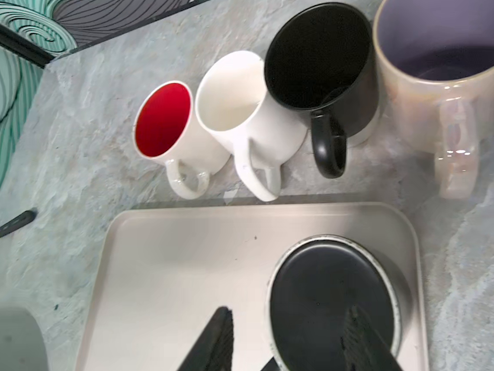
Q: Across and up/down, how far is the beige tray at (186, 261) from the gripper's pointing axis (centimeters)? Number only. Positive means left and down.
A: [11.0, 16.4]
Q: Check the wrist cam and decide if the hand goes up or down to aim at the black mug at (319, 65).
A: up
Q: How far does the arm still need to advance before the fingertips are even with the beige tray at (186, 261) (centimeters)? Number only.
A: 18.6
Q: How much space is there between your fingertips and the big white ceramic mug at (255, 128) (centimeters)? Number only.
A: 18.1
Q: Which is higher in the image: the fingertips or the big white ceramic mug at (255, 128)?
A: the big white ceramic mug at (255, 128)
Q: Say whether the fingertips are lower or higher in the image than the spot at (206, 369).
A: higher
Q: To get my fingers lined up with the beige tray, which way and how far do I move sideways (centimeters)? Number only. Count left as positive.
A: 11.0
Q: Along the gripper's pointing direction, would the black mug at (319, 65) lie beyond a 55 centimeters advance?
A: no
